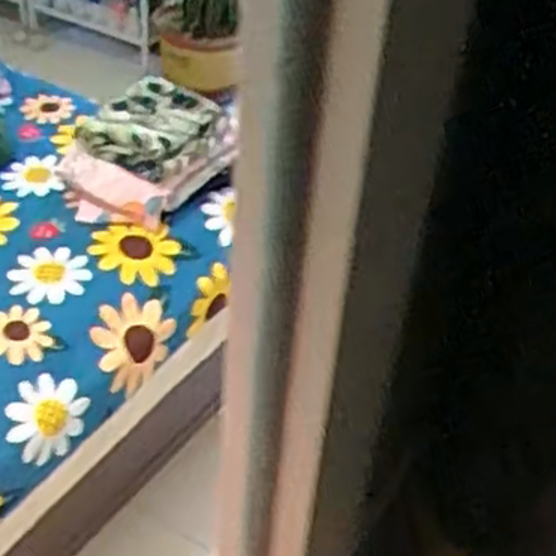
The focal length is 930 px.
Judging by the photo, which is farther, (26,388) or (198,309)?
(198,309)

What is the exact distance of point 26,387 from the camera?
136.3 cm

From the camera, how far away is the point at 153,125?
5.661ft

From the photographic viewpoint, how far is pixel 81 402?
140.5cm

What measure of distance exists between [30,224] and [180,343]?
1.122 ft

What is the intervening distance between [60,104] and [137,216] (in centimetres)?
51.6

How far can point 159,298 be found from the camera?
5.128ft

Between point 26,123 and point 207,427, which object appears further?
point 26,123

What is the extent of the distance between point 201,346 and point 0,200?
1.523 ft

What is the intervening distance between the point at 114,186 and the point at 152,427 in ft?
1.464

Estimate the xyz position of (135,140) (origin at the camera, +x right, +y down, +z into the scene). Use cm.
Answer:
(-25.5, -24.5, 169.6)

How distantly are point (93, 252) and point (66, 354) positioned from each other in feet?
0.908

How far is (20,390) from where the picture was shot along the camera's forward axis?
136.6 cm

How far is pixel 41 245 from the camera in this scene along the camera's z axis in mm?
1642

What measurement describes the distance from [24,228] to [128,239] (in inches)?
7.50

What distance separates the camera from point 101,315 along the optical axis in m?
1.503

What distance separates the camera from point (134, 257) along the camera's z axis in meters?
1.655

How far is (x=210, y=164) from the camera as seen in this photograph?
1711 mm

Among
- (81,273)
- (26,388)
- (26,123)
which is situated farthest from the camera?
(26,123)

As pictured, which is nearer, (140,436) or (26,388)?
(26,388)

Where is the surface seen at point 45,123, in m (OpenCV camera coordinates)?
(-0.489, -0.322, 1.993)

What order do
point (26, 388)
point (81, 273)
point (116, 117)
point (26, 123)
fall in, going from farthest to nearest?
point (26, 123) → point (116, 117) → point (81, 273) → point (26, 388)

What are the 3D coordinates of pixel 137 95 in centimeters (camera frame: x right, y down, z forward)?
(-26.2, -33.7, 176.7)
